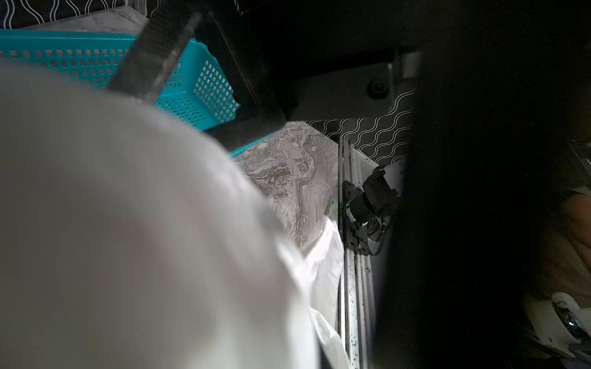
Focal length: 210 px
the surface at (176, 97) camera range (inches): 18.0
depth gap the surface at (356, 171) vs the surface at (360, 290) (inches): 10.0
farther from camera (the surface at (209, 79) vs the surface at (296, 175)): surface at (296, 175)
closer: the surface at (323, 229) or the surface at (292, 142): surface at (323, 229)
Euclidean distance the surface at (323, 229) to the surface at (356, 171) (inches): 11.4
